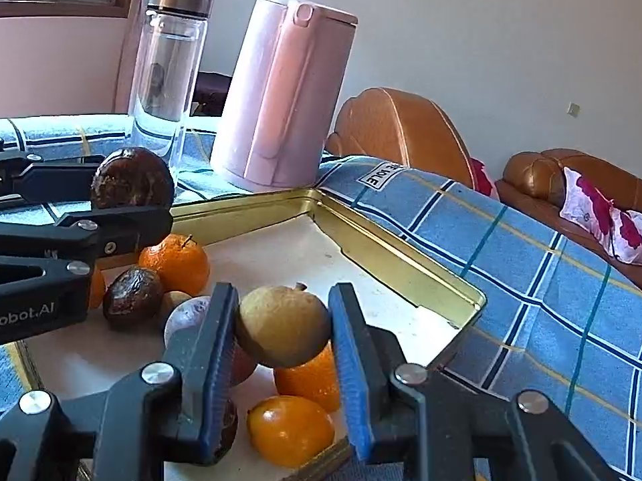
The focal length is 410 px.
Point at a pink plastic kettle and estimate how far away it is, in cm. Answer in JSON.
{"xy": [295, 50], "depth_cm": 36.6}
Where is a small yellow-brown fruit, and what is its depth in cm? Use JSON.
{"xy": [283, 325], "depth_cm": 10.4}
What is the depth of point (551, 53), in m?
2.210
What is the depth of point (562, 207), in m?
2.046
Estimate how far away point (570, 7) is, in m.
2.068
